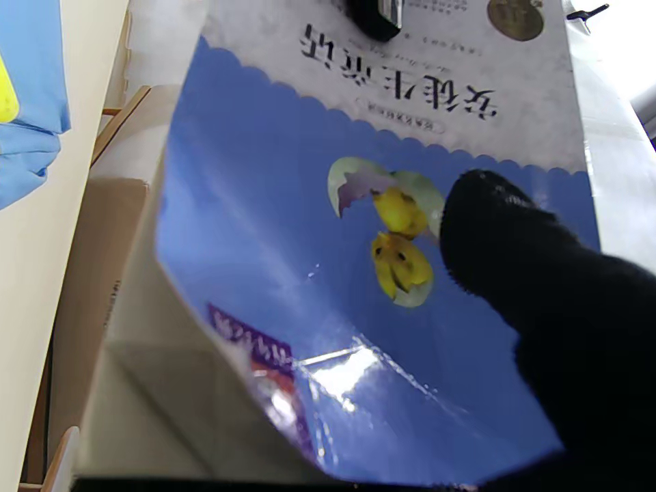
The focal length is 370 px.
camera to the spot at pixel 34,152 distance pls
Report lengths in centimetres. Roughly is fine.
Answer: 29 centimetres
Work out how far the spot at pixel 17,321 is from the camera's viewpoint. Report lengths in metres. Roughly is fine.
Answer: 0.35 metres
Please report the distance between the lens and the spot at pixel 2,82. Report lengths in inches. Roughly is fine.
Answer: 9 inches
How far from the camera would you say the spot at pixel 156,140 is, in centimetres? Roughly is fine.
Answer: 64 centimetres
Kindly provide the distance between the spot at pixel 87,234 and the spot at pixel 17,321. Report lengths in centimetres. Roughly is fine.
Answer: 21 centimetres
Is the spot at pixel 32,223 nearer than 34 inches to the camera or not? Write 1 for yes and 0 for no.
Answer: 1
